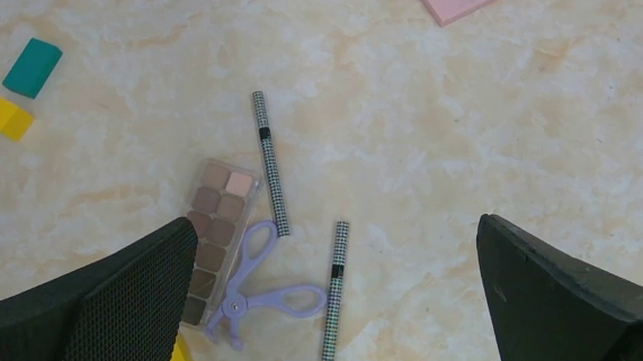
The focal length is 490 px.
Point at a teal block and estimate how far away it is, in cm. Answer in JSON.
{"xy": [30, 71], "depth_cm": 41.7}
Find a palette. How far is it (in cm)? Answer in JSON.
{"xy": [220, 202], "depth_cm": 39.9}
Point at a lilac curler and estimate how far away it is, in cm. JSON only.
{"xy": [237, 304], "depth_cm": 36.7}
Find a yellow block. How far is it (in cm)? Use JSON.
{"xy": [0, 114], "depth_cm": 39.1}
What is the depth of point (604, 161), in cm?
42.5
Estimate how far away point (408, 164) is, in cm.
41.7
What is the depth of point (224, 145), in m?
0.42
